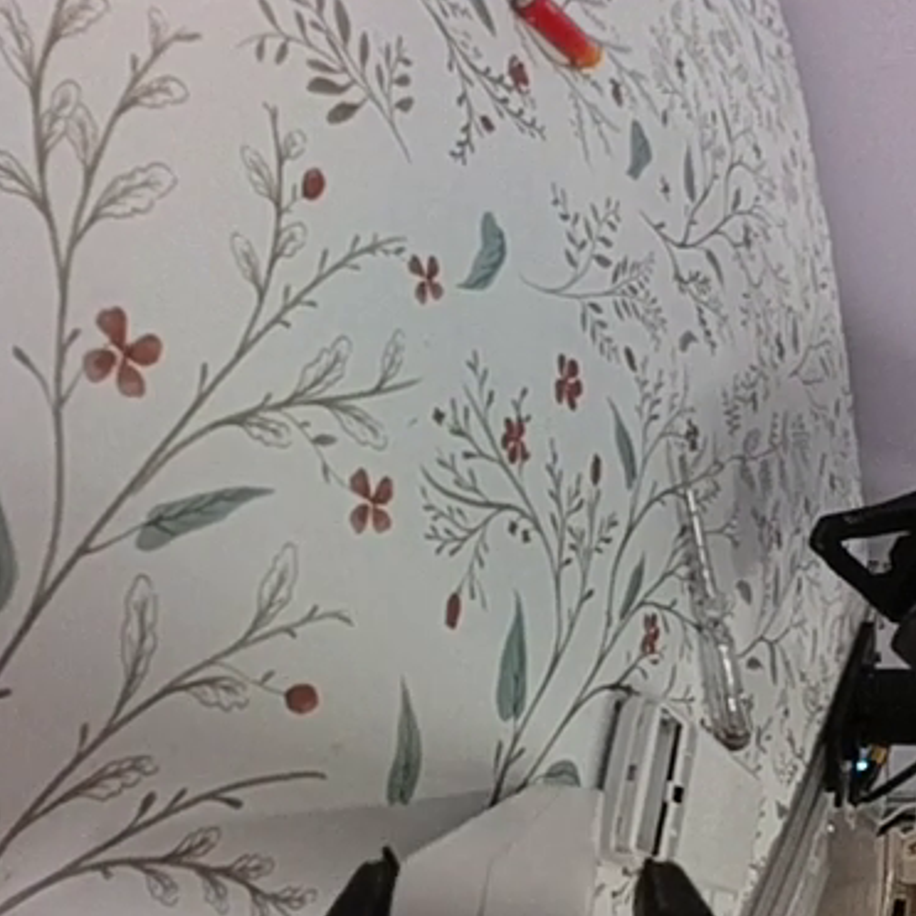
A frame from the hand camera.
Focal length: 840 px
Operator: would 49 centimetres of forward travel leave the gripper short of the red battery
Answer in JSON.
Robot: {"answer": false}
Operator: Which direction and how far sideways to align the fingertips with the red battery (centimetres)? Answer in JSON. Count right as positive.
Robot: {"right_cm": 0.4}
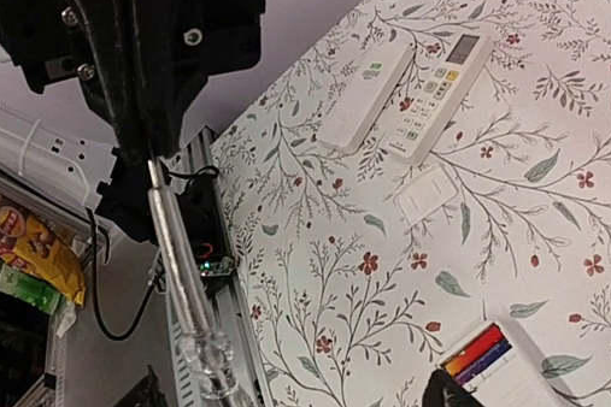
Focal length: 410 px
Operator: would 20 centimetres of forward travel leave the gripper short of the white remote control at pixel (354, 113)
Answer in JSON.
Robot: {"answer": true}
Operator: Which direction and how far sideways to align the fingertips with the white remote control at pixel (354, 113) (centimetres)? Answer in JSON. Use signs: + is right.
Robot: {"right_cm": 6.8}
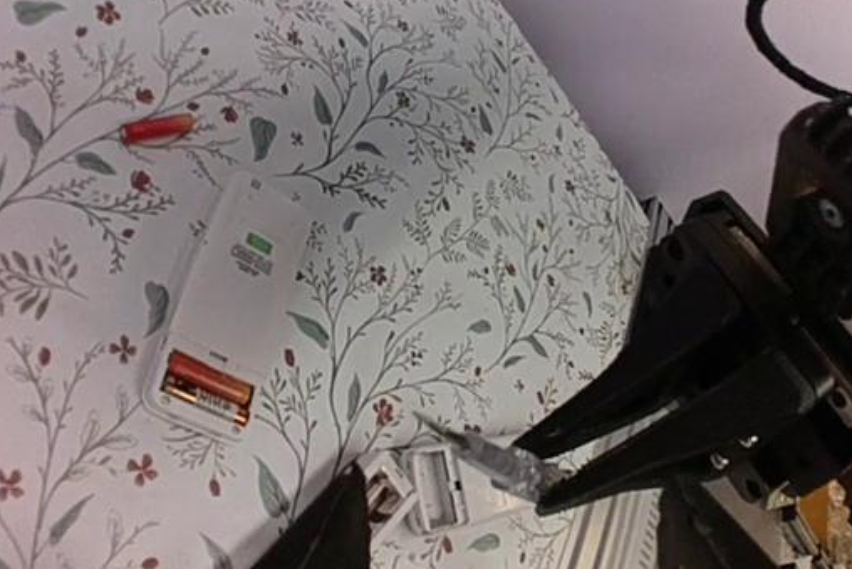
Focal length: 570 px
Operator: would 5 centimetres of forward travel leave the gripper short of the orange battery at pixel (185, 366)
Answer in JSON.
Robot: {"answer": true}
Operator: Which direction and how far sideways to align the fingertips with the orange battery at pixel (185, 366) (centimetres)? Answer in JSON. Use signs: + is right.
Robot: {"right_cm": -14.7}
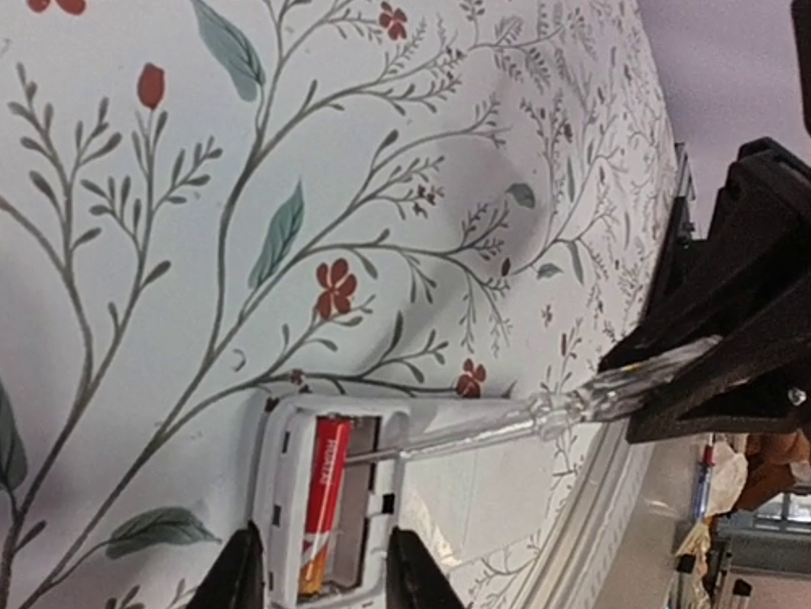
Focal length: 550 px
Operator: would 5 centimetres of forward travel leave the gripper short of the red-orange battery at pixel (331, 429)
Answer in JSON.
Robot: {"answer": false}
